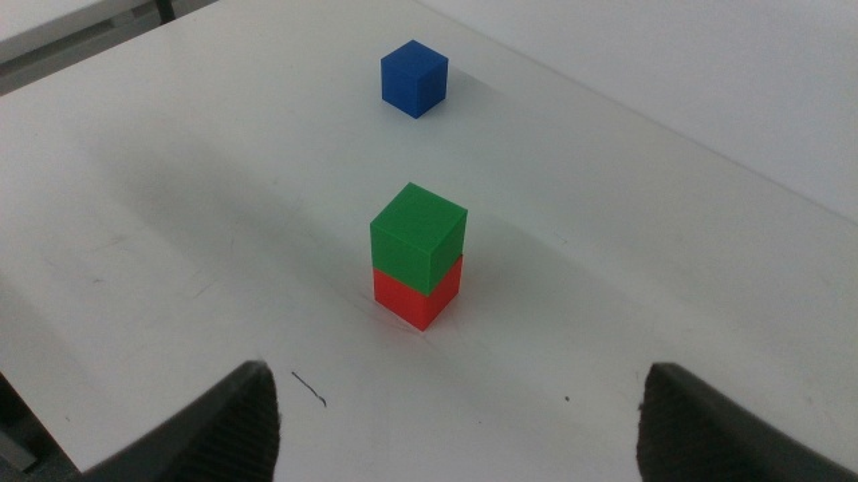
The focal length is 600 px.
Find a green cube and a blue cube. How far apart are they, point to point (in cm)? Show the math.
Green cube: pixel (418, 226), depth ≈ 41.4 cm
Blue cube: pixel (416, 64), depth ≈ 62.2 cm
Offset across the image ≈ 17.2 cm
Depth offset = 62.2 - 41.4 = 20.8 cm
Total distance = √(offset across the image² + depth offset²) = √(17.2² + 20.8²) = 27.0 cm
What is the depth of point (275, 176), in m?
0.582
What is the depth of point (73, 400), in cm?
42.8
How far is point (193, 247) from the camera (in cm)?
52.3
